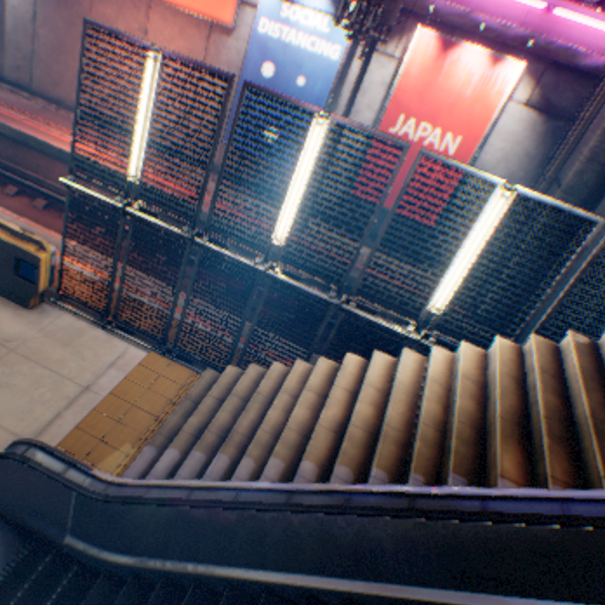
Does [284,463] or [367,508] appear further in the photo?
[284,463]

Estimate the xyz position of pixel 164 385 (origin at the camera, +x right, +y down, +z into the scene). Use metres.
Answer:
(-2.49, 1.50, 9.54)

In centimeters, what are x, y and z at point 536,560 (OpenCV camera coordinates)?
(179, 204, 445)

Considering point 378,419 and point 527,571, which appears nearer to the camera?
point 527,571

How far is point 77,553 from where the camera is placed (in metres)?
6.20

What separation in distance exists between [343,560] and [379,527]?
0.60m

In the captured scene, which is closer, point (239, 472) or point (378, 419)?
point (239, 472)

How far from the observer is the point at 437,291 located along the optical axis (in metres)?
8.68

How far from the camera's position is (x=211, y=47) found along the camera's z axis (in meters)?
17.4

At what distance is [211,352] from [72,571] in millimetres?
5395

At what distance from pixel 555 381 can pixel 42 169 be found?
15.7 m

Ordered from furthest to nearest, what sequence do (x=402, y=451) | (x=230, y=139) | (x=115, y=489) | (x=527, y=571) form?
1. (x=230, y=139)
2. (x=402, y=451)
3. (x=115, y=489)
4. (x=527, y=571)

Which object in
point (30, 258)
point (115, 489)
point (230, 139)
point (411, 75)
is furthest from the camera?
point (411, 75)

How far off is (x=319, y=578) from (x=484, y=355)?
4479 mm

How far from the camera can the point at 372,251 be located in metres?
8.68

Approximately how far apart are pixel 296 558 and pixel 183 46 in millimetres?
16409

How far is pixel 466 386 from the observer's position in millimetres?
7588

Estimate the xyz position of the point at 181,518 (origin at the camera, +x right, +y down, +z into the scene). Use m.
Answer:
(-1.25, 2.25, 5.39)

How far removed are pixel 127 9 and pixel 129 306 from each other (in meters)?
11.6

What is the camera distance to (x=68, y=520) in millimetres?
5960

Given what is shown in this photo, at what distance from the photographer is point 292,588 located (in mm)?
5266

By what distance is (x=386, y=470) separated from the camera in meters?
6.40

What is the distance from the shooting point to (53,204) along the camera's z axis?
53.2ft
